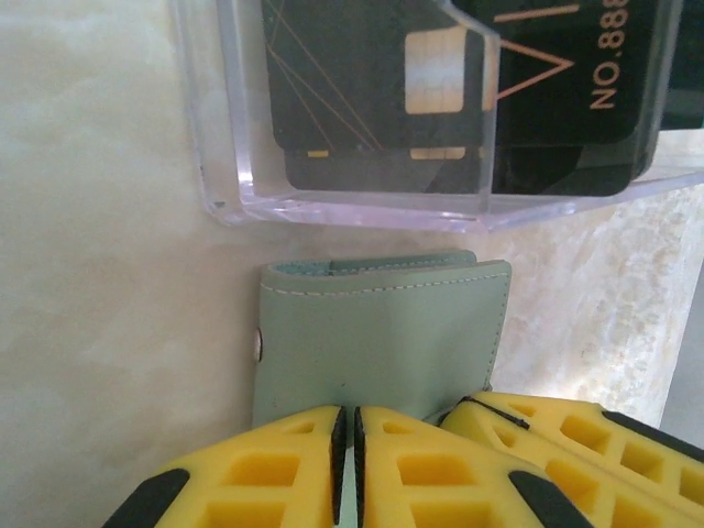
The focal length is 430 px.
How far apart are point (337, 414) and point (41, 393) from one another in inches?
1.96

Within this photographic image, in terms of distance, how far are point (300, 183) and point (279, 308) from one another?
0.024 metres

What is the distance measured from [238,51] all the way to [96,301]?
49mm

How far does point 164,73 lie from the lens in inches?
2.72

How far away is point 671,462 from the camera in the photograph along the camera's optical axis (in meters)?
0.096

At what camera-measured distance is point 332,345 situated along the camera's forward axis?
3.41 inches

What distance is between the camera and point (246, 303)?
89mm

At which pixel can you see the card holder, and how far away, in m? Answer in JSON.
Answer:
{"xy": [380, 325], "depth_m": 0.092}

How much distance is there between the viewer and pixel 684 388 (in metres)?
0.484

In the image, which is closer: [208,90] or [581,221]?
[208,90]

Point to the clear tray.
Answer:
(330, 202)

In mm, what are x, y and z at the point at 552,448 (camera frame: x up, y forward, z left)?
(-40, 95, -46)

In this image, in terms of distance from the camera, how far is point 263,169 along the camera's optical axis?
0.084 meters

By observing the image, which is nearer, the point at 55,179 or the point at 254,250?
the point at 55,179

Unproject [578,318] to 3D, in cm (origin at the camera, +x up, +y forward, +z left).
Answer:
(-2.6, 22.0, -11.9)

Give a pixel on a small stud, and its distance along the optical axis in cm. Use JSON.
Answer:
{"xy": [256, 347], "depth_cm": 8.6}

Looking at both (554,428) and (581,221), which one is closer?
(554,428)

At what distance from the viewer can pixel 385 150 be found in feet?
0.226

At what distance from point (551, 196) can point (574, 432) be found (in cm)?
7.4

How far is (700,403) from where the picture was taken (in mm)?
478
